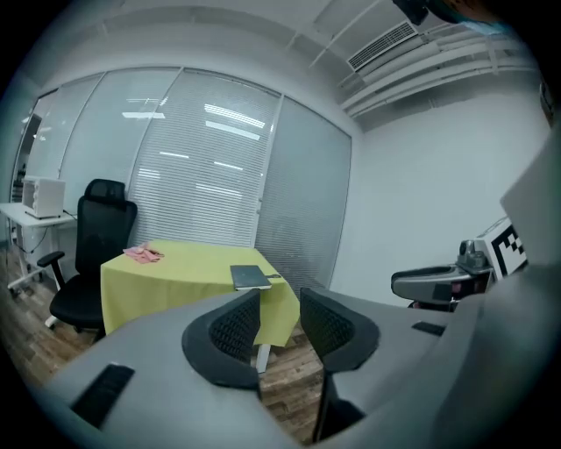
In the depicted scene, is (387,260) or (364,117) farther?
(364,117)

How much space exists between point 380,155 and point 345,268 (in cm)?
159.4

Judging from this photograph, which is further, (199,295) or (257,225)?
(257,225)

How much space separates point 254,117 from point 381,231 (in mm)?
1783

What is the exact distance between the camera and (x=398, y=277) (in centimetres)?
13.4

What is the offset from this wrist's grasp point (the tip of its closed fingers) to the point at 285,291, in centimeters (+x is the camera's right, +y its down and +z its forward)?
(0.9, 24.6, 44.0)

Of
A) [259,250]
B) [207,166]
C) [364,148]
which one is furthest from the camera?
[364,148]

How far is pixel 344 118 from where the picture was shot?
1.455m

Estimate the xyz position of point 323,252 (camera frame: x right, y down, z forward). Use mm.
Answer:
(487, 320, 1462)

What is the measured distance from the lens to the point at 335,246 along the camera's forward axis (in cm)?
153.4

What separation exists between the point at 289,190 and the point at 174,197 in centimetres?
96.1

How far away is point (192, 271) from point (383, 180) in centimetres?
199.8

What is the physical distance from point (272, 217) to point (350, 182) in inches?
44.70

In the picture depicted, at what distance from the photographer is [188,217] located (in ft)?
2.844

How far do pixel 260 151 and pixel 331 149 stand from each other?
0.888 m

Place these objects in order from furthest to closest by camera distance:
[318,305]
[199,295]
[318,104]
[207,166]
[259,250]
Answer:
[318,104], [259,250], [207,166], [199,295], [318,305]

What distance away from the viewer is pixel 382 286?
1.172 m

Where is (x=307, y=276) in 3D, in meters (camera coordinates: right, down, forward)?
(0.286, 0.583, 1.396)

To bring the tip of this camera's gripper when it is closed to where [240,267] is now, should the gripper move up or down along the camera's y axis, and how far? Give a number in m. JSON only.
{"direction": "down", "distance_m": 0.156}

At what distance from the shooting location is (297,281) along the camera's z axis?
1.348 meters

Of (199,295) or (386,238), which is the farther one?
(386,238)

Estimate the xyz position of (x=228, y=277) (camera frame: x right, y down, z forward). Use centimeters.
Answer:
(-21.9, 22.0, 50.2)

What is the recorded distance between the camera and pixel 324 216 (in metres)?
1.420

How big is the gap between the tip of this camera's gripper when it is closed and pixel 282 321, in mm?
602

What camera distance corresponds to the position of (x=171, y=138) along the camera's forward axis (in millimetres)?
737

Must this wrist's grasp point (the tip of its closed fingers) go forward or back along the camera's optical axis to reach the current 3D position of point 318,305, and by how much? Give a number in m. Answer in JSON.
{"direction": "back", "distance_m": 0.029}

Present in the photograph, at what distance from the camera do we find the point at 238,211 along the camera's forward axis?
1.031 meters
